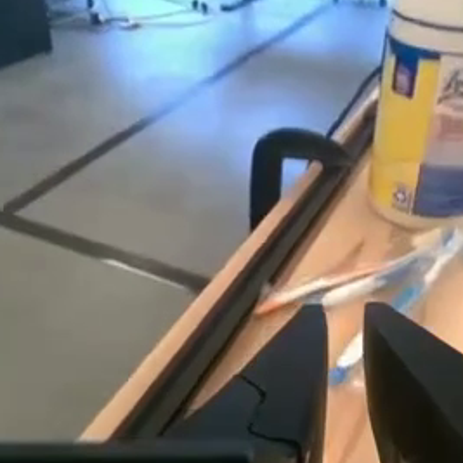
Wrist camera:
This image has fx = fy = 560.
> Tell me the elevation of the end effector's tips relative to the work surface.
The drop is 0.194 metres.
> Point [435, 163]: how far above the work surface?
It's 0.065 metres up.
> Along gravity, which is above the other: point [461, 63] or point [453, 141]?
It's point [461, 63].
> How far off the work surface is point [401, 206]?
Its height is 0.016 metres.
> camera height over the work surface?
The camera is at 0.269 metres.
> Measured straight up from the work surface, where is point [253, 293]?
It's 0.000 metres up.
